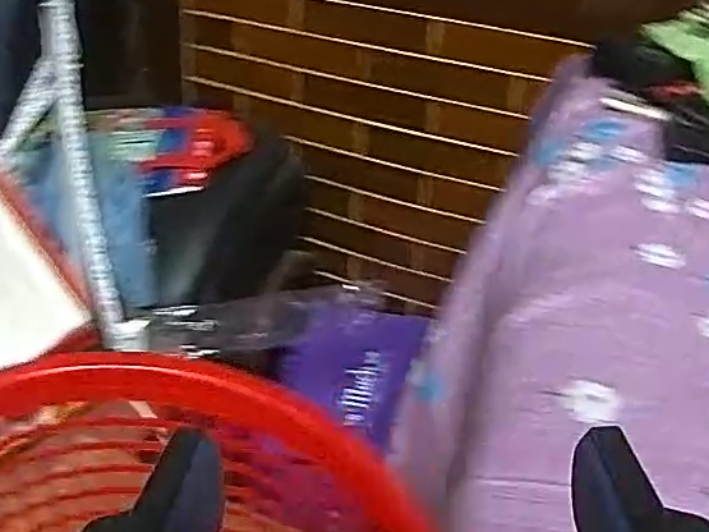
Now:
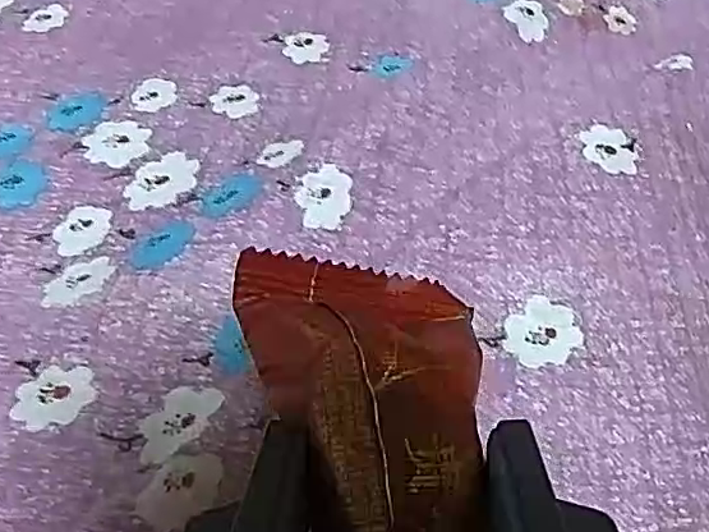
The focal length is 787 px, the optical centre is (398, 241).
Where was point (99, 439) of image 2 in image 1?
out of view
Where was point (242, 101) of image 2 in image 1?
out of view
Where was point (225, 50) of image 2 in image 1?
out of view
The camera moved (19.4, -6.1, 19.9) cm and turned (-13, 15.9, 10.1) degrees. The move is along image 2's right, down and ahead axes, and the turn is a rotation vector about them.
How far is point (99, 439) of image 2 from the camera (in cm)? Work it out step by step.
Same point in image 1: out of view, so can't triangulate
Depth ≈ 17.3 cm
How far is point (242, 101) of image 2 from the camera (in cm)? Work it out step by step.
Same point in image 1: out of view, so can't triangulate
Depth ≈ 27.6 cm
